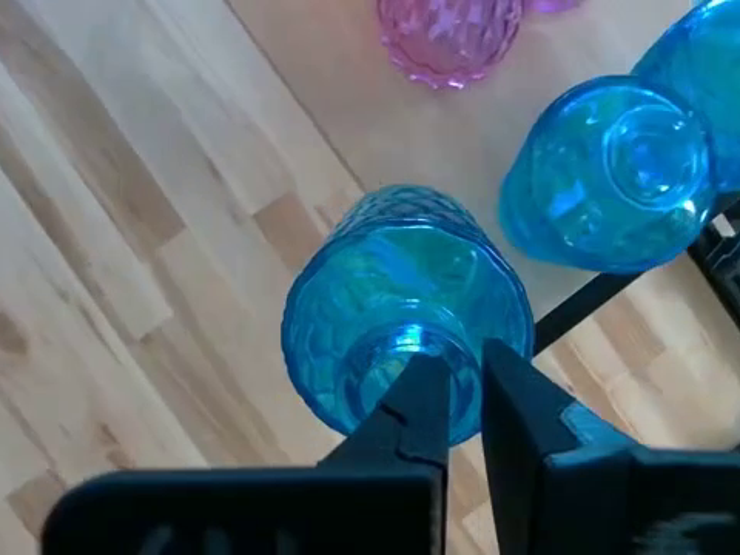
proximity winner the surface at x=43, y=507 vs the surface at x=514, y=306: The surface at x=514, y=306
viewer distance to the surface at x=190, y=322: 39 cm
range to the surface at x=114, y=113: 39 cm
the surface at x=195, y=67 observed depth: 39 cm
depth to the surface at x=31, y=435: 39 cm
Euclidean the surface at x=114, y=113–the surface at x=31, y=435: 25 cm
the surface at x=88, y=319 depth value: 39 cm
